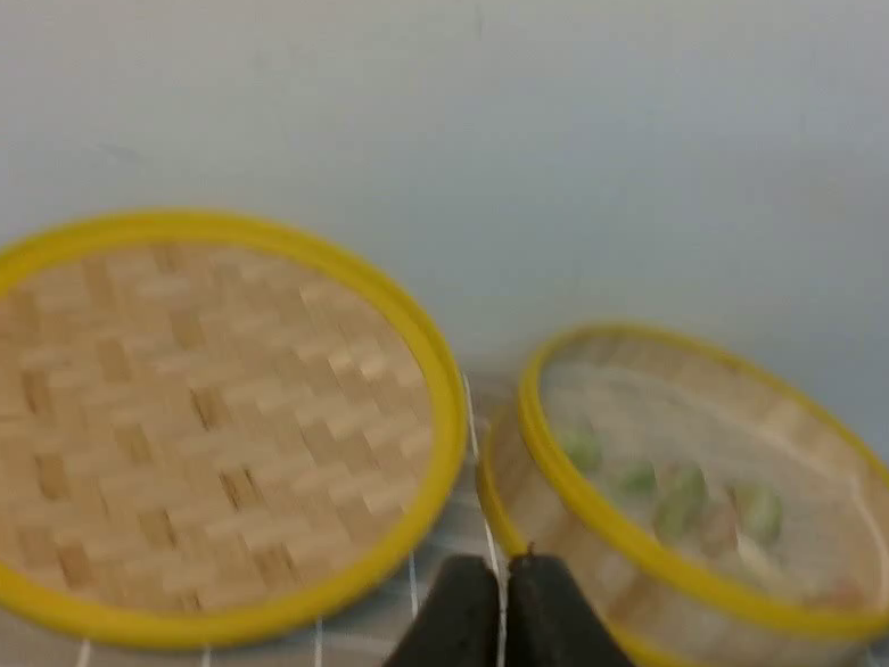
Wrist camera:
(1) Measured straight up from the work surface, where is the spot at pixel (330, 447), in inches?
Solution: 1.5
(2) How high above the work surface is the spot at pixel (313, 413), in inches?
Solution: 1.5
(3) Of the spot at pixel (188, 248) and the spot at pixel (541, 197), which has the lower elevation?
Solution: spot at pixel (188, 248)
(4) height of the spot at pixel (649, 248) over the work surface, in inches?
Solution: 4.8
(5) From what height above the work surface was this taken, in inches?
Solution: 14.3
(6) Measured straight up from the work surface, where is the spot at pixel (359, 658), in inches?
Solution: 0.0
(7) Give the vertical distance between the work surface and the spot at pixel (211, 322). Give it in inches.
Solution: 1.7
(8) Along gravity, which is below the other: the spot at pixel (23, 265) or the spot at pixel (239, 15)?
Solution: spot at pixel (23, 265)
